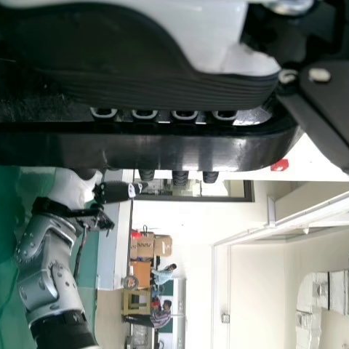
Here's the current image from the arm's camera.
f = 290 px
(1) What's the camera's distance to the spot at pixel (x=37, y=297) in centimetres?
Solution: 23.8
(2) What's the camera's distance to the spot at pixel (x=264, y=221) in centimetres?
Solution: 314.6
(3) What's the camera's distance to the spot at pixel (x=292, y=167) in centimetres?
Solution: 156.9
